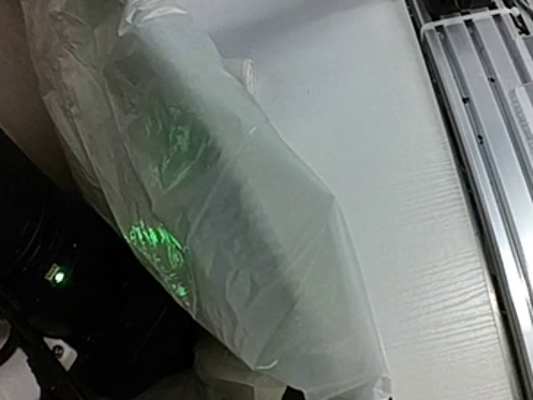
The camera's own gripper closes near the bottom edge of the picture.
Vertical fingertip aim correction toward the bag at pixel [194, 200] (wrist cam): up
the aluminium rail at pixel [530, 229] side relative to gripper (left/right): right
remaining stroke from the fingertips to the aluminium rail at pixel [530, 229]: 25 cm
the bag at pixel [194, 200] lateral displacement from the fingertips: left: 3 cm
